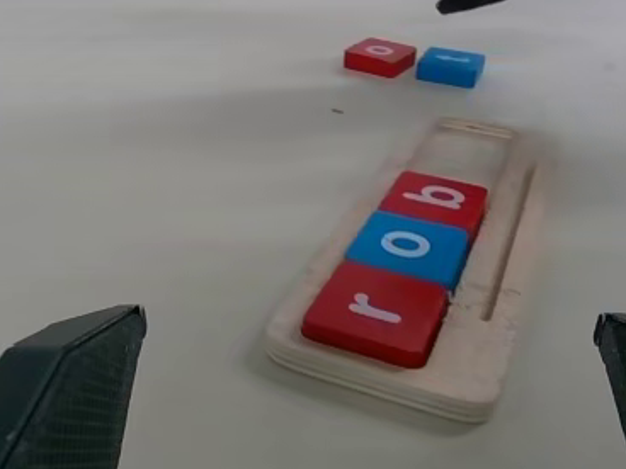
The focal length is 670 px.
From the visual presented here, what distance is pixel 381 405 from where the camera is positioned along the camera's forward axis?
0.493 ft

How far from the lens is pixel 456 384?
0.143 m

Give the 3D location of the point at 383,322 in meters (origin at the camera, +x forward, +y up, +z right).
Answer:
(0.155, -0.021, 0.016)

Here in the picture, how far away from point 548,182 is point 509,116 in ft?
0.247

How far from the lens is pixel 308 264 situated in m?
0.183

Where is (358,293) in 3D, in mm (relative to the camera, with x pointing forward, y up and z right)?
(164, -15, 11)

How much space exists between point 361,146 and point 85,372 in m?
0.206

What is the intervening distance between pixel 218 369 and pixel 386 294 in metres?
0.045

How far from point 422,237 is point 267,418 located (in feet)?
0.232

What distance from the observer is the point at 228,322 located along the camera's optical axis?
176mm

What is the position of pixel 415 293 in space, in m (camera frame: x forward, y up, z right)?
(0.165, -0.015, 0.025)

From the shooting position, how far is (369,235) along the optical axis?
0.188 m

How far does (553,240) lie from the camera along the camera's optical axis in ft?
0.707

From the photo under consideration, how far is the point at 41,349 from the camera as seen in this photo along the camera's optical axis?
75 millimetres

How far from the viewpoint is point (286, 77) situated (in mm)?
336

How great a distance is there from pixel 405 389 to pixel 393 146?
0.480 ft

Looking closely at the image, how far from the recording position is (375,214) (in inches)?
7.80

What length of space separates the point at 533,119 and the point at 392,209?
12.8 centimetres
